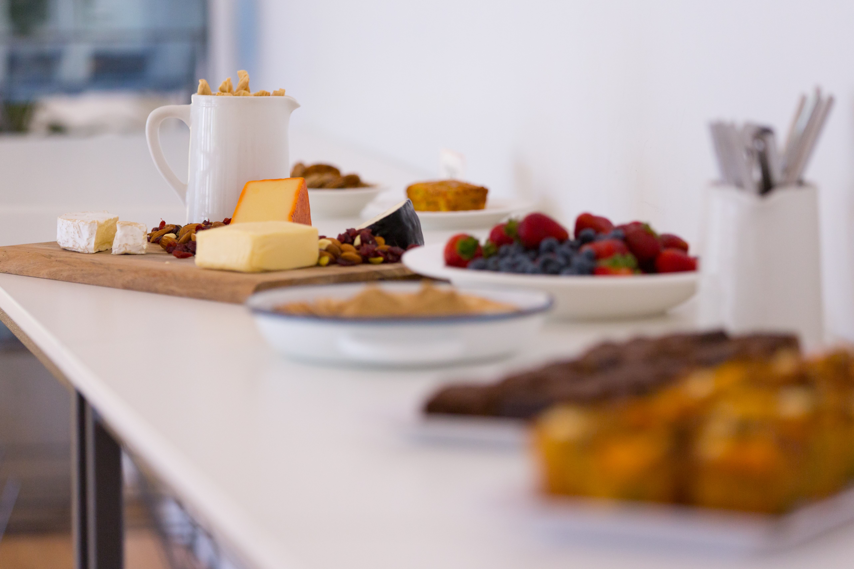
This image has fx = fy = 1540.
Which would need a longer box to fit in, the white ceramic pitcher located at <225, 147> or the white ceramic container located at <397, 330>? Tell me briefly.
It's the white ceramic container.
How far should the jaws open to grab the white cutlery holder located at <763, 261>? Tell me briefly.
About 94 mm, judging by the image.
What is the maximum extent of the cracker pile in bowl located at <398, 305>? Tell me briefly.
Roughly 186 mm at its longest.
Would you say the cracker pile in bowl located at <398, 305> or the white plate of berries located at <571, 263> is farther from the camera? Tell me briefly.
The more distant is the white plate of berries.
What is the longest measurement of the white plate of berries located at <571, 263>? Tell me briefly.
Best guess, 262 mm.
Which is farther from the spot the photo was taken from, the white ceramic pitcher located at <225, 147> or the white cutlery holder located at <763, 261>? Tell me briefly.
The farther one is the white ceramic pitcher.
